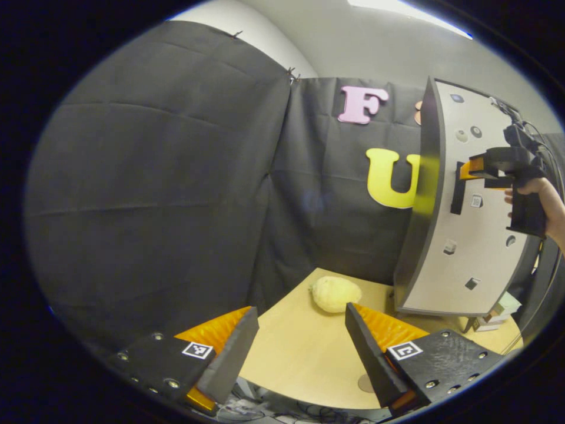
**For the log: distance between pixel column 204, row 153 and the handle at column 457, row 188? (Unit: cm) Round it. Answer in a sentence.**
The distance is about 87cm.

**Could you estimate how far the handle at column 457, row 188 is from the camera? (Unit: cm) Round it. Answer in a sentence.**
It's about 28cm away.

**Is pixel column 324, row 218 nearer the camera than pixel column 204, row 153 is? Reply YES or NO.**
NO.

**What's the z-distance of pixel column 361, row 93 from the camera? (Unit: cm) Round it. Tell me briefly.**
Around 88cm.

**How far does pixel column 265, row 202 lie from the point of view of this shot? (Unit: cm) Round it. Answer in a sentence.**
I'd estimate 100cm.

